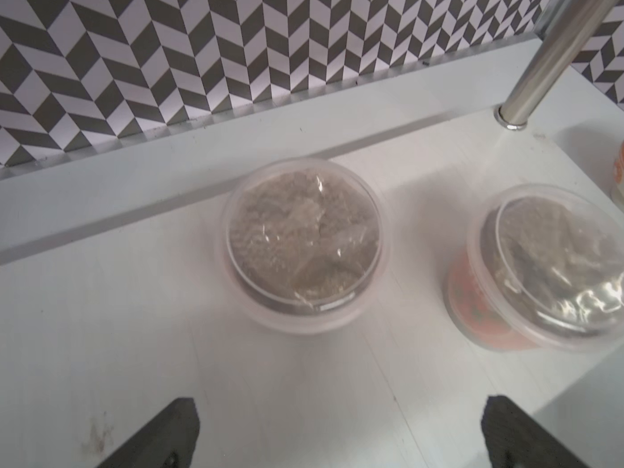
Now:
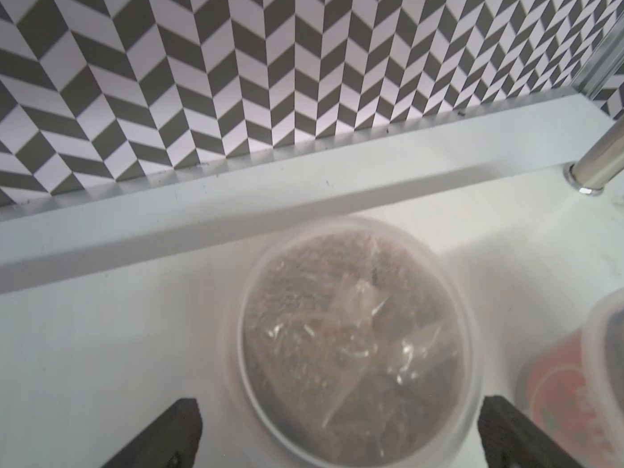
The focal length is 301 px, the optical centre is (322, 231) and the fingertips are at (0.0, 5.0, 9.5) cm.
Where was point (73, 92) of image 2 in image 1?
[77, 57]
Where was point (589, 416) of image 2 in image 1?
[473, 277]
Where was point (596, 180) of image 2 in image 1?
[518, 116]
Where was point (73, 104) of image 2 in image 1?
[78, 67]
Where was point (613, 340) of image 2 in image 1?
[489, 227]
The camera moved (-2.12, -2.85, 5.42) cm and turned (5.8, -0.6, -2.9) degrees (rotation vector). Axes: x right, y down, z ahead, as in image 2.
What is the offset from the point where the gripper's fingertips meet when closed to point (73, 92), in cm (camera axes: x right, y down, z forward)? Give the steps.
Same point in image 1: (77, 57)
Lens distortion: small, but non-square pixels can throw off triangulation
Depth by eye ≈ 20.7 cm
Right of the camera ≈ -17.3 cm
Down from the camera ≈ -9.0 cm
From the fingertips = (right, down, depth) - fingertips = (-17.3, -9.0, 20.7) - (0.0, 5.0, 9.5) = (-17.3, -14.0, 11.2) cm
Would closing now pinch that exact spot? no
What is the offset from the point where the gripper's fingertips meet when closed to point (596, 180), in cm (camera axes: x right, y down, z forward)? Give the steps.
Same point in image 1: (518, 116)
Lens distortion: small
Without the rotation = (518, 116) rotated by (-5.8, 0.6, 2.9) degrees = (521, 159)
Shift in x = 521 - 596 = -75 px
Pixels from centre = 521 - 322 = 199 px
Depth = (focal length · move right - pixels from centre · move ahead) / shift = (301 · (-2.12) - 199 · 5.42) / (-75) = (-638.12 - 1078.58) / (-75) = -1716.7 / (-75) = 22.9 cm
Right of the camera = (x - centre x) · depth / focal length = (596 - 322) · 22.9 / 301 = 20.8 cm
Down from the camera = (y - centre y) · depth / focal length = (180 - 231) · 22.9 / 301 = -3.9 cm
From the fingertips = (right, down, depth) - fingertips = (20.8, -3.9, 22.9) - (0.0, 5.0, 9.5) = (20.8, -8.9, 13.4) cm
Would closing now pinch that exact spot? no
